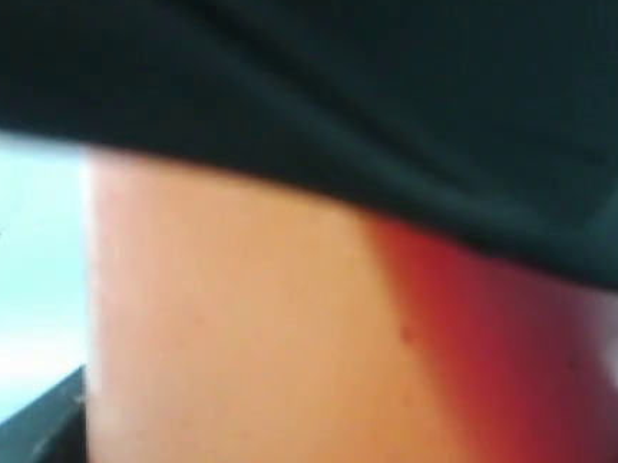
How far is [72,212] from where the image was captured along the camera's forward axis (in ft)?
1.374

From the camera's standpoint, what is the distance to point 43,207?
1.379 feet

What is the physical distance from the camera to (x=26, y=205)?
422mm

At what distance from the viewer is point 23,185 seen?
42.3 cm

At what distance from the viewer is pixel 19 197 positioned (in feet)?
1.388
